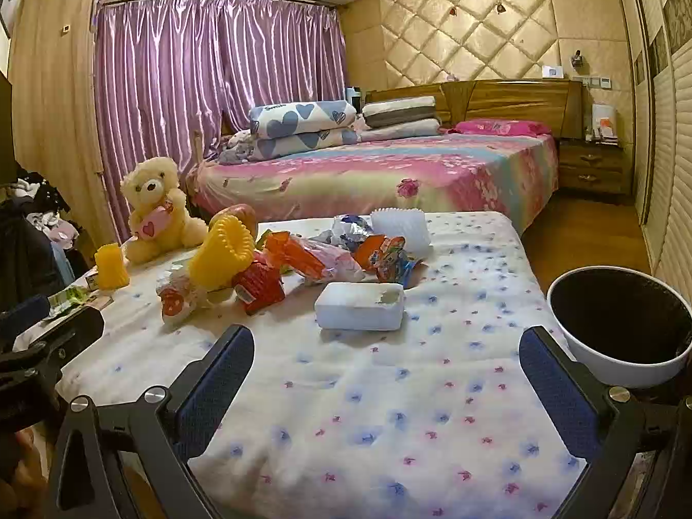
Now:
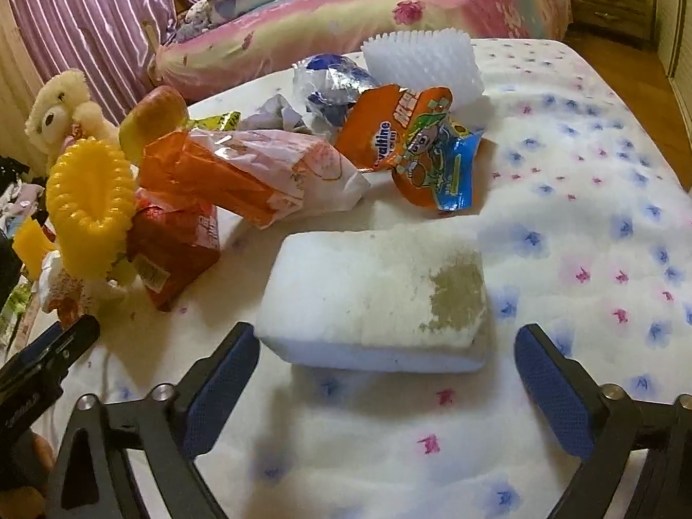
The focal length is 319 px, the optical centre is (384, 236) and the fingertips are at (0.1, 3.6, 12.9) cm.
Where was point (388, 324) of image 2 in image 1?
[365, 301]
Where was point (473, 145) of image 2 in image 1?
[413, 263]
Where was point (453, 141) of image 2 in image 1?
[406, 262]
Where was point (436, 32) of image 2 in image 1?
[409, 211]
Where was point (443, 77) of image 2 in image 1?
[407, 234]
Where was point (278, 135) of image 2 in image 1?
[330, 246]
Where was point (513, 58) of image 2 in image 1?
[459, 225]
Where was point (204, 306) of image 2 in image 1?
[274, 314]
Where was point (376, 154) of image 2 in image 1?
[370, 264]
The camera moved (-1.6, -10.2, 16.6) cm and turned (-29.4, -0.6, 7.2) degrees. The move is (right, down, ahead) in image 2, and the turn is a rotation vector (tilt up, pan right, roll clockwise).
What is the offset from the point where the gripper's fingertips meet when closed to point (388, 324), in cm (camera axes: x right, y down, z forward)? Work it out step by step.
In image 1: (365, 301)
Lens distortion: small
With the camera's turn undone = (365, 301) rotated by (29.4, 0.6, -7.2) degrees = (366, 135)
Disparity in y = 135 − 324 = -189 px
Pixels from centre = 135 − 236 = -101 px
Depth = (focal length × move down − pixels from centre × move ahead) / disparity = (319 × (-10.2) − (-101) × 16.6) / (-189) = (-3253.8 − (-1676.6)) / (-189) = -1577.2 / (-189) = 8.3 cm
Right of the camera = (x − centre x) × depth / focal length = (388 − 384) × 8.3 / 319 = 0.1 cm
Down from the camera = (y − centre y) × depth / focal length = (324 − 236) × 8.3 / 319 = 2.3 cm
From the fingertips = (right, down, depth) − fingertips = (0.1, 2.3, 8.3) − (0.1, 3.6, 12.9) = (0.0, -1.3, -4.6) cm
Between the fingers? no
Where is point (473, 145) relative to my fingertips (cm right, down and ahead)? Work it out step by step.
In image 1: (413, 263)
Lens distortion: too large to triangulate
Depth by eye ≈ 14.7 cm
Right of the camera ≈ 4.3 cm
Down from the camera ≈ -4.5 cm
From the fingertips = (right, down, depth) − fingertips = (4.3, -4.5, 14.7) − (0.1, 3.6, 12.9) = (4.2, -8.1, 1.8) cm
Between the fingers? no
